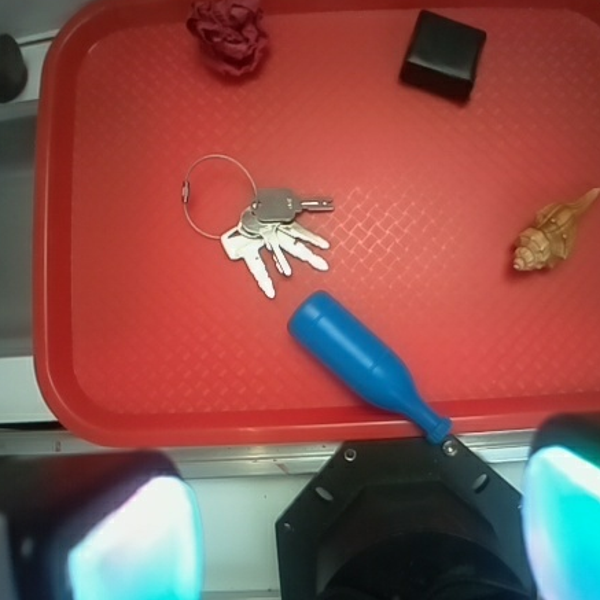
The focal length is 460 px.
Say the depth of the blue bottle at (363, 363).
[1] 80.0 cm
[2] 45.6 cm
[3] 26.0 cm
[3]
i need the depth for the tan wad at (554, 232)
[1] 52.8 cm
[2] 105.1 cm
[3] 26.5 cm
[3]
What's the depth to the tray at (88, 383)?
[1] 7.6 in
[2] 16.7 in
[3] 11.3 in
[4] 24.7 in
[3]
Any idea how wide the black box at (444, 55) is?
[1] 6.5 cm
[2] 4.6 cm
[2]
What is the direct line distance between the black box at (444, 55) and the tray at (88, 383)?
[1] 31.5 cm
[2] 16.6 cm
[1]
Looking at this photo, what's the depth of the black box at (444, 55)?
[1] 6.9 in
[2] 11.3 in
[2]
